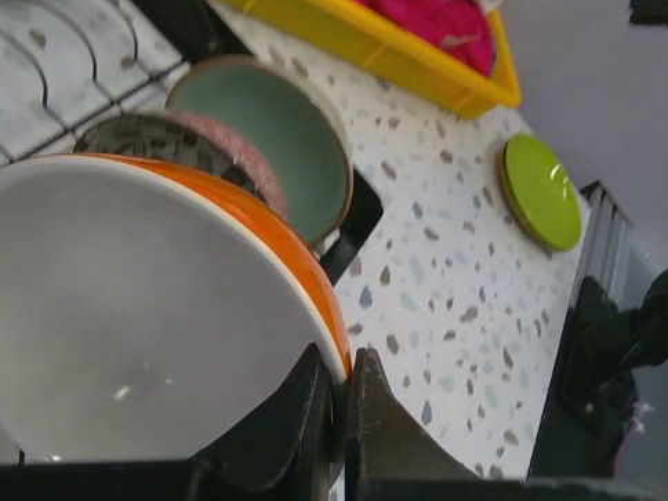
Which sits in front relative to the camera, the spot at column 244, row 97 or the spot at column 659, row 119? the spot at column 244, row 97
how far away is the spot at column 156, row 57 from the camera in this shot 39.1 cm
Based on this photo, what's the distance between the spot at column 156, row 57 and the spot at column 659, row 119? 63.0 cm
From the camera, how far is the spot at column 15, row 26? 33.8 cm
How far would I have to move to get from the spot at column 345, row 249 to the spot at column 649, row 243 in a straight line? 64.1 cm
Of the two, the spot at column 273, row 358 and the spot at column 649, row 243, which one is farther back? the spot at column 649, row 243
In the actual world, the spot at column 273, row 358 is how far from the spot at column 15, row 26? 29.7 cm
